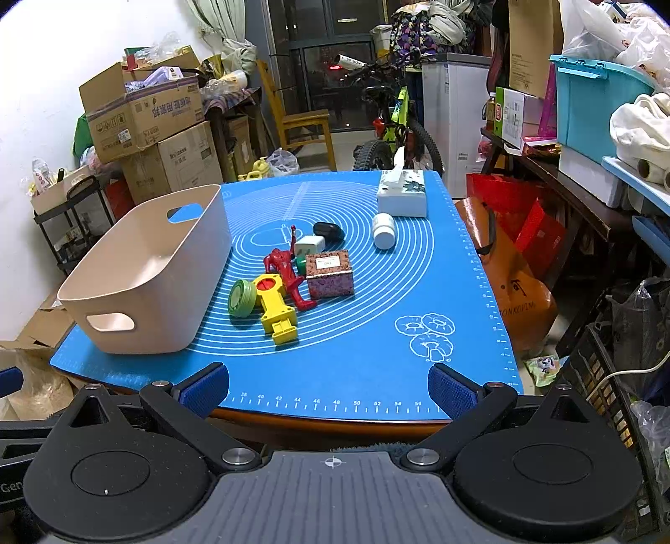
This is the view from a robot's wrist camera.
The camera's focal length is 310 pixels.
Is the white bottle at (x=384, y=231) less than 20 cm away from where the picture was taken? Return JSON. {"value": false}
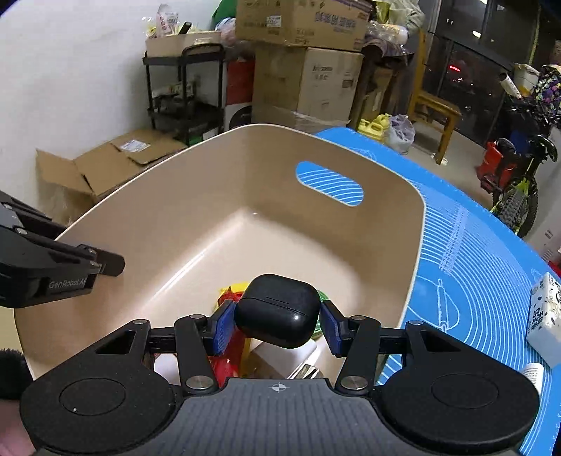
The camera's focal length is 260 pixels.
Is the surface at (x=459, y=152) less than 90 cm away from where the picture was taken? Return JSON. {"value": false}
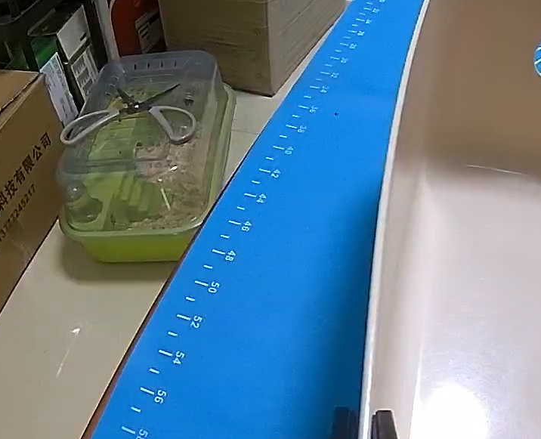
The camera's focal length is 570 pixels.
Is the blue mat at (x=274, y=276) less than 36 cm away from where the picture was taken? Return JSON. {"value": true}
